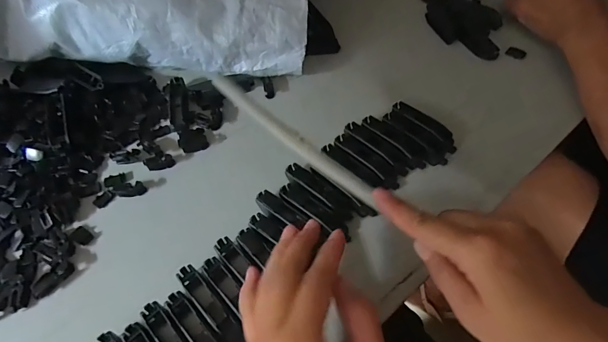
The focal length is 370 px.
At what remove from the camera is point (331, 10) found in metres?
0.505

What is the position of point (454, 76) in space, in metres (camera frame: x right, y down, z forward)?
(0.177, -0.111, 0.437)

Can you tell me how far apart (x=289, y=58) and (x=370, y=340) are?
307 millimetres

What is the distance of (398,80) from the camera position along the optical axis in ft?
1.433

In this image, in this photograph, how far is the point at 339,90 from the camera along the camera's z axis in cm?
43.0

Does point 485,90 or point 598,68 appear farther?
point 485,90

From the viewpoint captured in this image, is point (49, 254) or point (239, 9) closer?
point (49, 254)

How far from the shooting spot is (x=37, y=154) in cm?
38.4

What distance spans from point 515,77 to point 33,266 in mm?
526

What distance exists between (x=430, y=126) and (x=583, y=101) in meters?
0.168

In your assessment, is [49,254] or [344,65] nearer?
[49,254]

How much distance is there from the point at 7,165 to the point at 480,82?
0.521 metres

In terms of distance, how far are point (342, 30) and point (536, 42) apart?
0.756ft

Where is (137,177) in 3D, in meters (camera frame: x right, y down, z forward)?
(-0.167, 0.007, 0.370)

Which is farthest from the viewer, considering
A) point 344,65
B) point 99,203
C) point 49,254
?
point 344,65

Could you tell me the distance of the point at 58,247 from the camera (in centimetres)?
32.6

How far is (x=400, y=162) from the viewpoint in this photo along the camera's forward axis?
14.10 inches

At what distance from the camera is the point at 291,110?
1.356 ft

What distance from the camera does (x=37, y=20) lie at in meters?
0.396

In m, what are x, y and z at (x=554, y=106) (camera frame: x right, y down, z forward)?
(0.270, -0.070, 0.400)

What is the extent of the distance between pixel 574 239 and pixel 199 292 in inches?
14.67

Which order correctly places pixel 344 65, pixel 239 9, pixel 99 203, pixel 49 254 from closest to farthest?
pixel 49 254, pixel 99 203, pixel 239 9, pixel 344 65

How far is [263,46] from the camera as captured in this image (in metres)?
0.410
